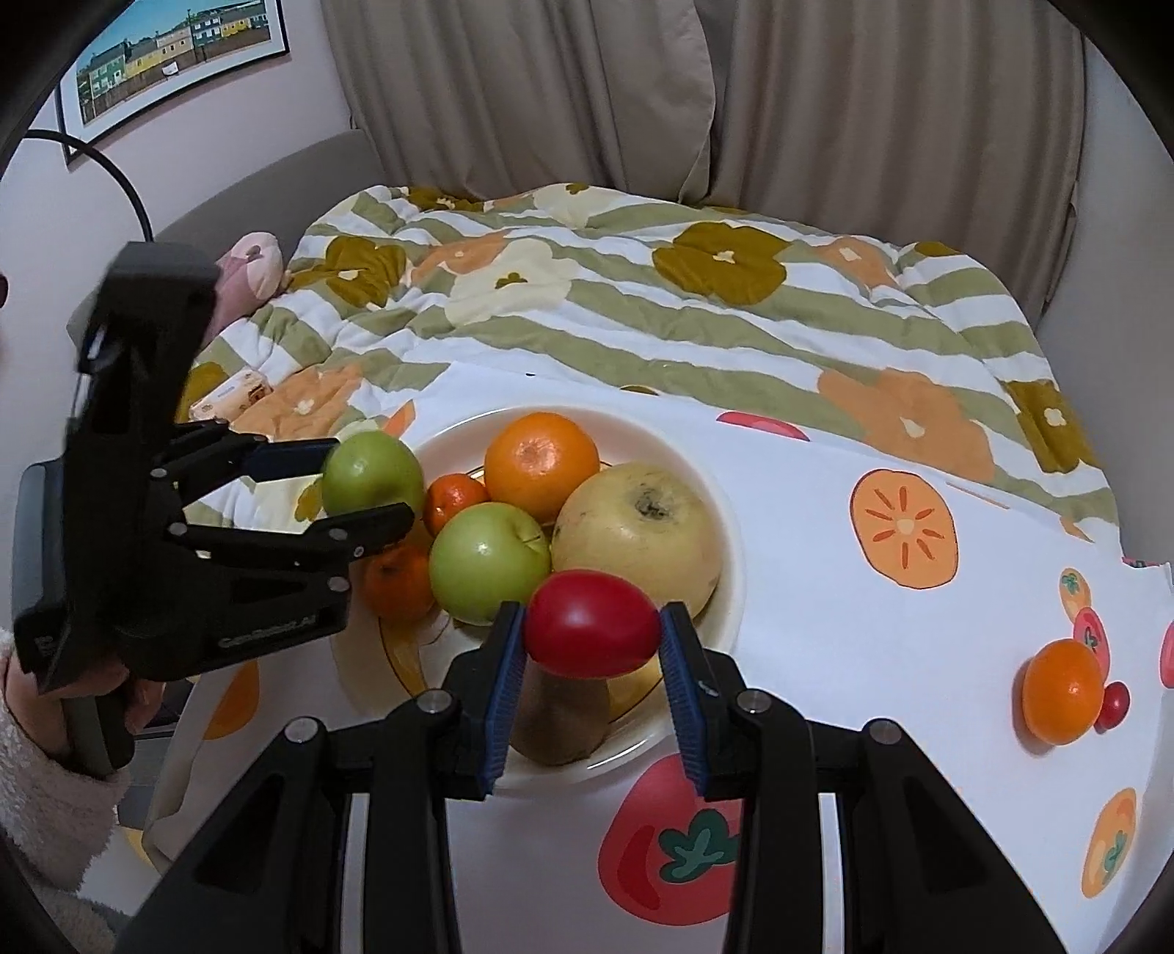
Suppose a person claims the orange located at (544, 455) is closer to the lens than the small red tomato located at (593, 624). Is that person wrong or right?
Wrong
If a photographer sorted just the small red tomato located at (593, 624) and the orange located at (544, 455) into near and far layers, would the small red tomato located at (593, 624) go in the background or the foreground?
The foreground
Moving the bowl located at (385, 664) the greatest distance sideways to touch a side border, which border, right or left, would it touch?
Right
